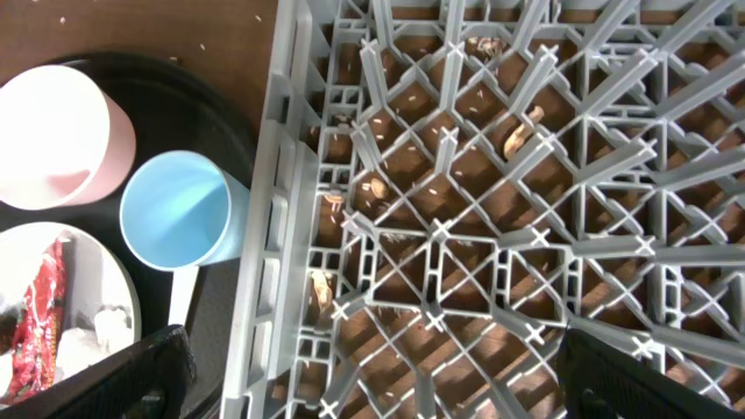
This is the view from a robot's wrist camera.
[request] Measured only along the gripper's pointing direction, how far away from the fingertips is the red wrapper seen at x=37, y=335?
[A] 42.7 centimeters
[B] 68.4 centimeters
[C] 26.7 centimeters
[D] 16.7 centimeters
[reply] [D] 16.7 centimeters
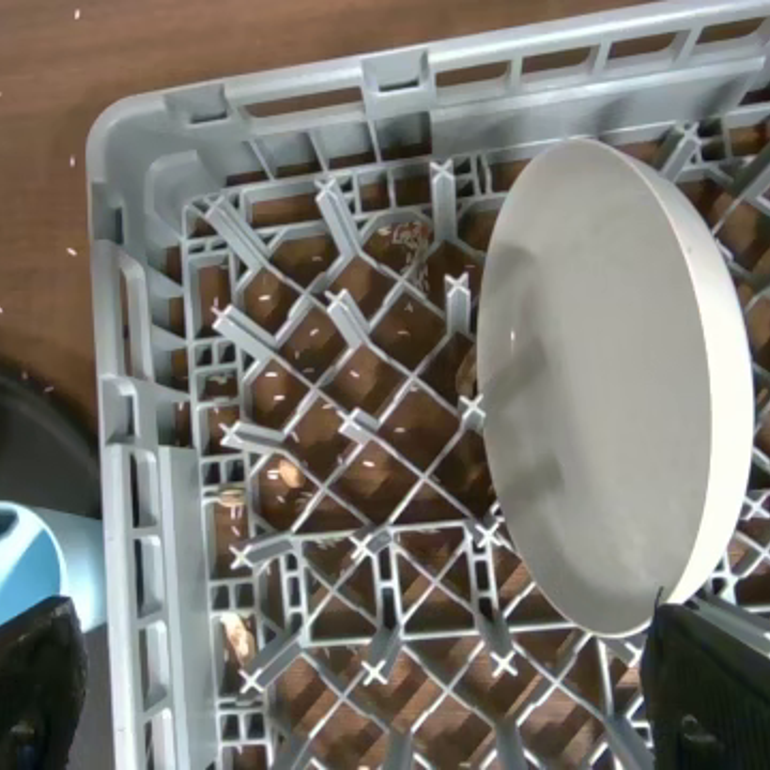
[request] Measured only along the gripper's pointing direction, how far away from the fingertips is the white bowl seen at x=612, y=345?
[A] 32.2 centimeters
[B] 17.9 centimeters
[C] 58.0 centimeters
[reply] [B] 17.9 centimeters
